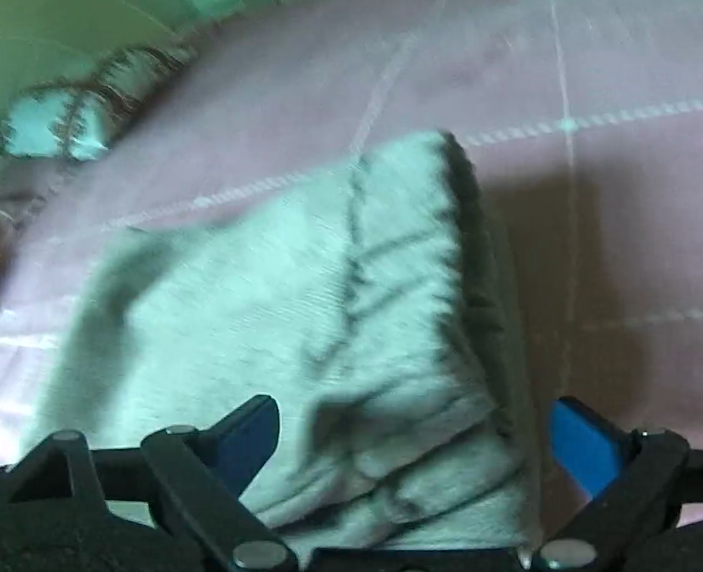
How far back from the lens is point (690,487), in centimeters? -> I'd say 7.3 cm.
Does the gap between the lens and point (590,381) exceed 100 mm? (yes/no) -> yes
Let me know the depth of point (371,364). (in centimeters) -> I'd say 16.3 cm.
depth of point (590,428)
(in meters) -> The depth is 0.101 m.
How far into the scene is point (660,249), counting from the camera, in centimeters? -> That's 20.7 cm.
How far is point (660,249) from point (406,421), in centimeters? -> Approximately 14.6 cm.
